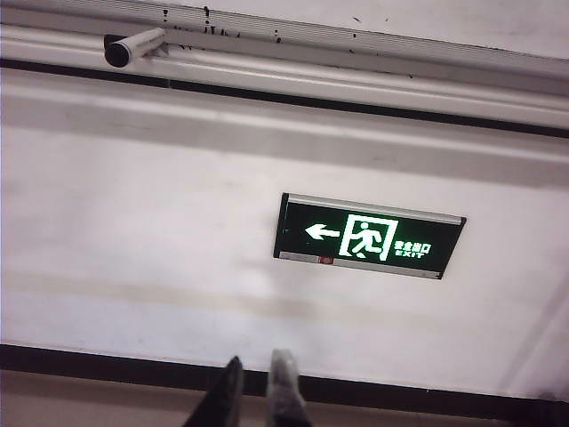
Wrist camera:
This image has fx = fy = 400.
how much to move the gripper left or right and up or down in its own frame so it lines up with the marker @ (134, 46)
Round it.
11cm to the left, 3cm up

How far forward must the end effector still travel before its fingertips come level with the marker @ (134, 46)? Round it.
26cm

